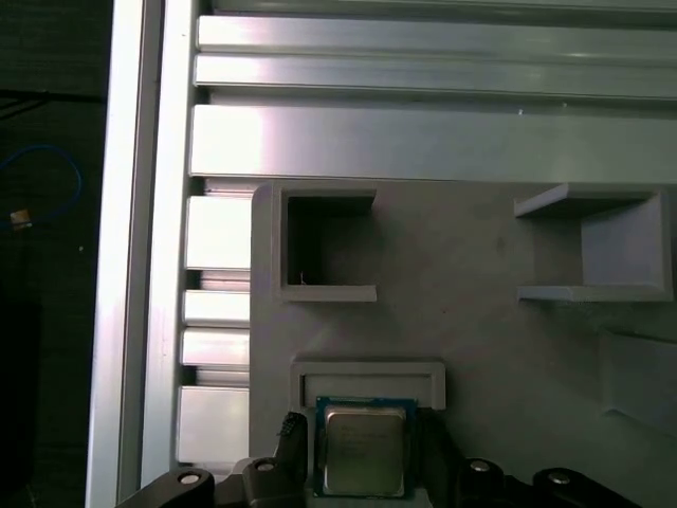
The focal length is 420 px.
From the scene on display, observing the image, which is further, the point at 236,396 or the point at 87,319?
the point at 87,319

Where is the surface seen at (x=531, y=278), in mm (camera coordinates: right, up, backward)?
(78, -8, -170)

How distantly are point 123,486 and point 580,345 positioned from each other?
0.197m

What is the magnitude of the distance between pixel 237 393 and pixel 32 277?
111.5 centimetres

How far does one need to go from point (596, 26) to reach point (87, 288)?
1.132 m

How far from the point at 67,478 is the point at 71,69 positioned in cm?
102.2

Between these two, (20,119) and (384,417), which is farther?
(20,119)

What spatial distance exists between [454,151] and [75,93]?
1.202m

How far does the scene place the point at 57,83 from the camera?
3.490ft

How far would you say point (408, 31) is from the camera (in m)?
0.182

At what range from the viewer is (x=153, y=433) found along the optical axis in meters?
0.173

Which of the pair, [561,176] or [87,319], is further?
[87,319]

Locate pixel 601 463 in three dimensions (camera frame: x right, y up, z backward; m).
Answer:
(0.106, -0.082, -0.166)

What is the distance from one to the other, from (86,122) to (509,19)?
115.5cm

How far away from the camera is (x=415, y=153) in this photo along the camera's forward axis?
17.8 centimetres

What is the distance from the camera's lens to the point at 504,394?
0.549ft

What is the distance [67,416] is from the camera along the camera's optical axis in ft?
3.295

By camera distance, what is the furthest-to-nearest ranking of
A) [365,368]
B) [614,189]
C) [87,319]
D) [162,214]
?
[87,319]
[162,214]
[365,368]
[614,189]

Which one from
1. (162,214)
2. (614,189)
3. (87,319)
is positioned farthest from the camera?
(87,319)

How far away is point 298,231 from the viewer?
0.160m

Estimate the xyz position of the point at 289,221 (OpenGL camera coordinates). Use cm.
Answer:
(-1.6, 1.2, -13.6)

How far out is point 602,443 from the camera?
0.167 metres

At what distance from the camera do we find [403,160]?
0.178m
